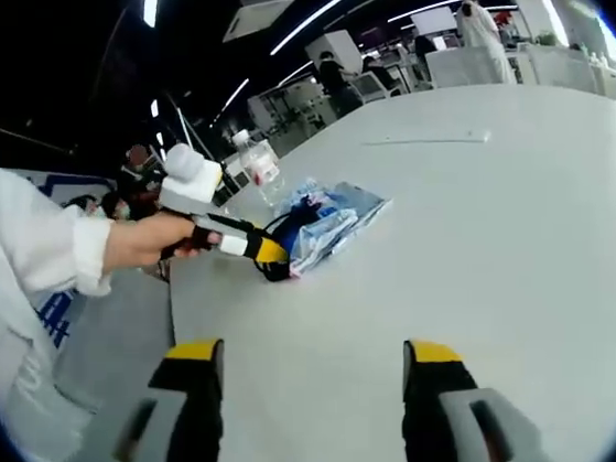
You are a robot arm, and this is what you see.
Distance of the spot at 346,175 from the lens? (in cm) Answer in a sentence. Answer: The estimated depth of the spot at 346,175 from the camera is 44.0 centimeters.
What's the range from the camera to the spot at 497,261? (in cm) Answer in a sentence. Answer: The distance between the lens and the spot at 497,261 is 15.0 centimeters.
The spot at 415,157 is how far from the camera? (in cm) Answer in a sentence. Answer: Seen from the camera, the spot at 415,157 lies at a depth of 36.3 centimeters.
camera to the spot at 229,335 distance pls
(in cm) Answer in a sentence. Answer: The spot at 229,335 has a depth from the camera of 25.2 centimeters.
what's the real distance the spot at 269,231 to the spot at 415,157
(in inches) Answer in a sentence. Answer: A string stretched from the spot at 269,231 to the spot at 415,157 would measure 11.7 inches.
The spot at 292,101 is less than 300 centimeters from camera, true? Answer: No
